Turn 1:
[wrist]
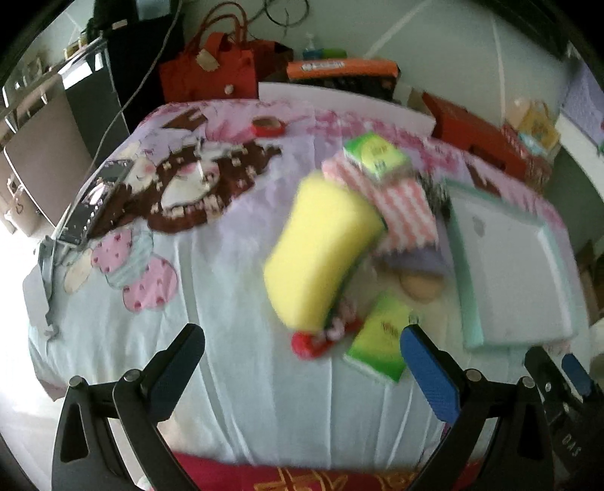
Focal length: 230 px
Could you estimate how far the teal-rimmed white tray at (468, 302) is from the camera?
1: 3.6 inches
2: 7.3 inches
2: 7.3 inches
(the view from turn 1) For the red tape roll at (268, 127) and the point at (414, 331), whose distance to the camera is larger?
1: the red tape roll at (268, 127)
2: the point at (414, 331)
1: the red tape roll at (268, 127)
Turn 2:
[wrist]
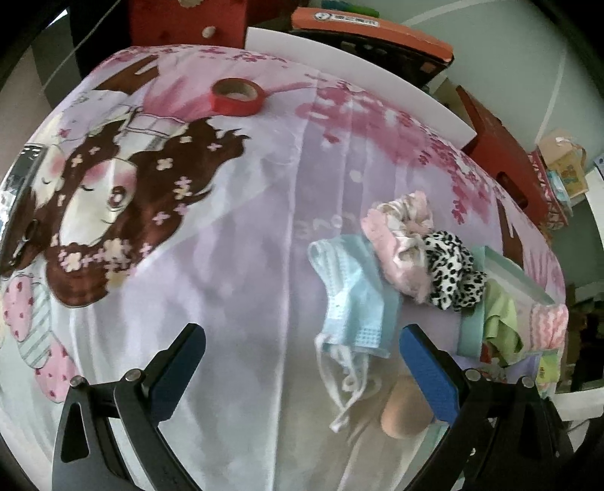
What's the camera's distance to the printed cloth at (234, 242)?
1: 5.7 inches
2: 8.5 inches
1: 5.7 inches
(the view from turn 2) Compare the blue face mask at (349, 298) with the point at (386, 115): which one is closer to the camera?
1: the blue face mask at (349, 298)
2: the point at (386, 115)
1: the blue face mask at (349, 298)
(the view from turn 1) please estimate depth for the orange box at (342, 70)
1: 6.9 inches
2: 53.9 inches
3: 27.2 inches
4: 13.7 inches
4: 13.7 inches
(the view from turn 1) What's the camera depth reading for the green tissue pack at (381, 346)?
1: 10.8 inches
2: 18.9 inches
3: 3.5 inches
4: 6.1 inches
4: 6.1 inches
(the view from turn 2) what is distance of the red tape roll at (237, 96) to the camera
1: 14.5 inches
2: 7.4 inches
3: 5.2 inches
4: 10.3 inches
2: 7.4 inches
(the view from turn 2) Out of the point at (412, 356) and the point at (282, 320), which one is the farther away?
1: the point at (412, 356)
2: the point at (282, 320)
2: the point at (282, 320)
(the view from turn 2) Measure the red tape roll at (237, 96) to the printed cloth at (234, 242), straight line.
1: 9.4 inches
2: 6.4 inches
2: 6.4 inches
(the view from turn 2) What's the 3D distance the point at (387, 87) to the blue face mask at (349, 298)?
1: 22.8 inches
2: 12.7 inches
2: 12.7 inches
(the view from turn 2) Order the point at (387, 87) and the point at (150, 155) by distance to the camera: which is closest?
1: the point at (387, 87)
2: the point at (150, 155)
2: the point at (150, 155)
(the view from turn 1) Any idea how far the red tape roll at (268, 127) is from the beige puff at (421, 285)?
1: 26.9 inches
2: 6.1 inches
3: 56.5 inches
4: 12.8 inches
4: 12.8 inches
